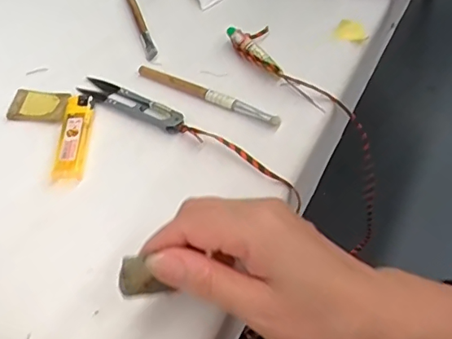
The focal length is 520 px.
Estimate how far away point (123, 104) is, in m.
0.417
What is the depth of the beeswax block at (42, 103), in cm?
42.5
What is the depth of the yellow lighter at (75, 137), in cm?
39.6
